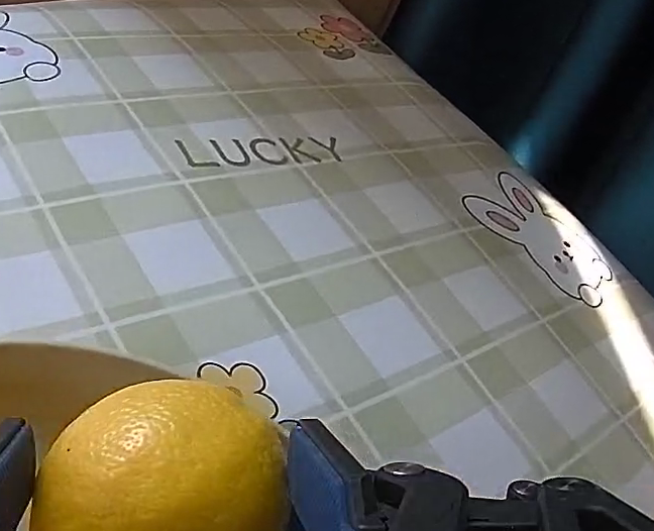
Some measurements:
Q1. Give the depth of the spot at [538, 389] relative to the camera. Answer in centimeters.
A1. The depth is 31.5 centimeters.

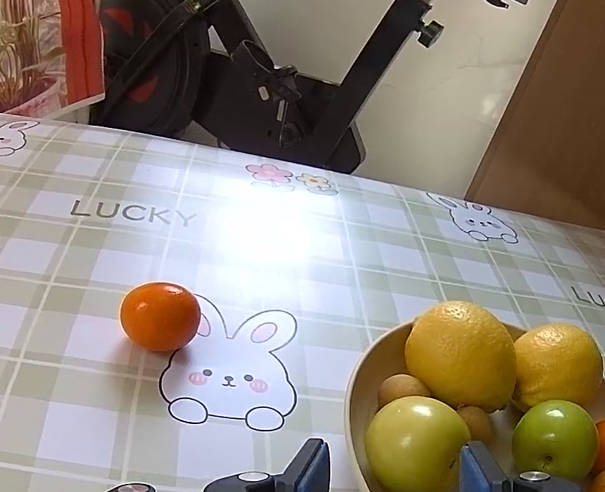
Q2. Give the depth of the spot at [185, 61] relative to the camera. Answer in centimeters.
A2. The depth is 113.5 centimeters.

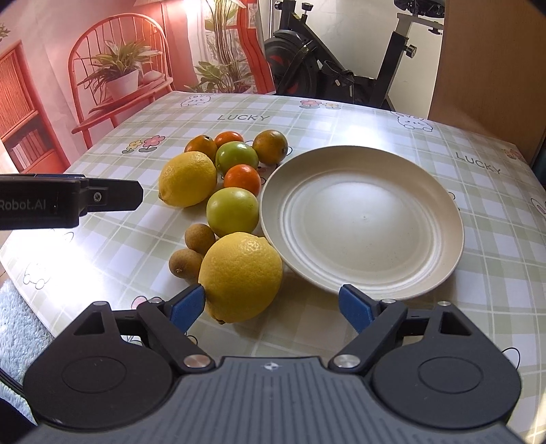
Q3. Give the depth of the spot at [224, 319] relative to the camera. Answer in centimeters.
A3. The depth is 13.6 centimeters.

